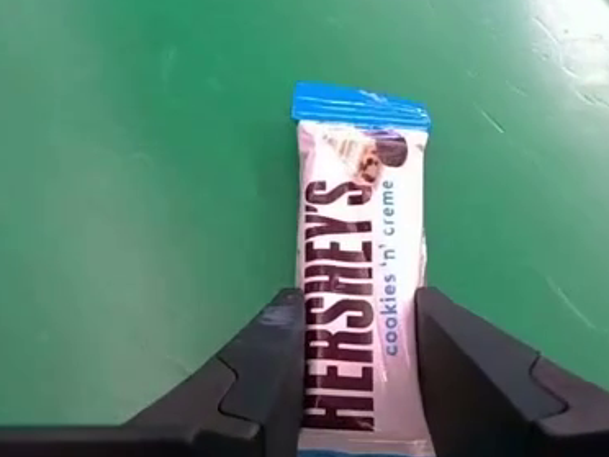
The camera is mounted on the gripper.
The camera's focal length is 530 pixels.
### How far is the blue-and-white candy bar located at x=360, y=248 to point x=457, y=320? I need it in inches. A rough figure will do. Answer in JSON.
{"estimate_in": 1}

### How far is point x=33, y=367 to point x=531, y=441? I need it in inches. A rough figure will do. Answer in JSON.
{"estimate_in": 3}

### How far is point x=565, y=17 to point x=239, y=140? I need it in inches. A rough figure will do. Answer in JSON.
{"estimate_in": 4}

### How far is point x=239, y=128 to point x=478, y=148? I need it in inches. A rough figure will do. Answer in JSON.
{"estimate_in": 2}

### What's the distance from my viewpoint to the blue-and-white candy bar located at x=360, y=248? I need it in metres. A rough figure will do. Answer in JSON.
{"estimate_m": 0.10}

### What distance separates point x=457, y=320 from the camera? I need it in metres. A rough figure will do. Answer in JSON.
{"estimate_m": 0.09}

